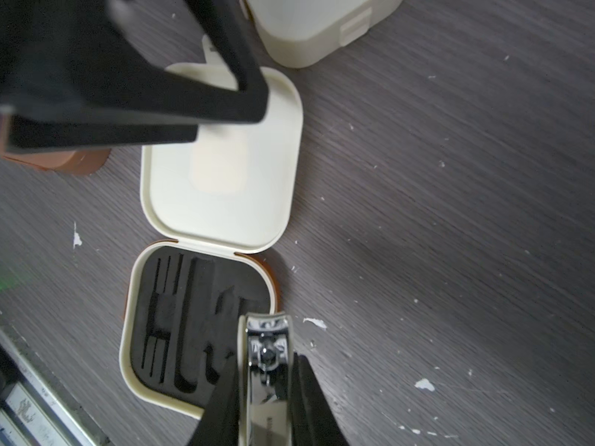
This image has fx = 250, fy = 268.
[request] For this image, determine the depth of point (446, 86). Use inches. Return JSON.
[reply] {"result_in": 6.7}
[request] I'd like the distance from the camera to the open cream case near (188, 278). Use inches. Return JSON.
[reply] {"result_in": 6.6}
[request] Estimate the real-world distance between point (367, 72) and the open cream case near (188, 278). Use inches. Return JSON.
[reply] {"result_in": 7.1}
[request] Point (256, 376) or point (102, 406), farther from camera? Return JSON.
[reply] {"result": "point (102, 406)"}
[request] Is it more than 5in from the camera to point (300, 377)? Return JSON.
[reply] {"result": false}
